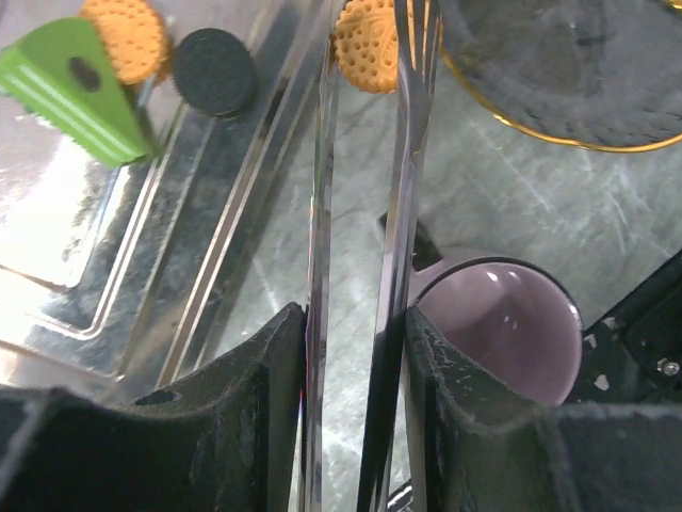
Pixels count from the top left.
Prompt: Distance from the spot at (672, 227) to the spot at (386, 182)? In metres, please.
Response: 0.19 m.

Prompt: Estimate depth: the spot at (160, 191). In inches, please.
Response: 11 in.

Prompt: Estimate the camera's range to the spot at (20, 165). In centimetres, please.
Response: 28 cm.

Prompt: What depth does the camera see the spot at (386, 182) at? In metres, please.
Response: 0.28 m.

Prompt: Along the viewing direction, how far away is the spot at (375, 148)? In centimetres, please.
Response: 28 cm.

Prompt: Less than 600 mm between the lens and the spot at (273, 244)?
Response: Yes.

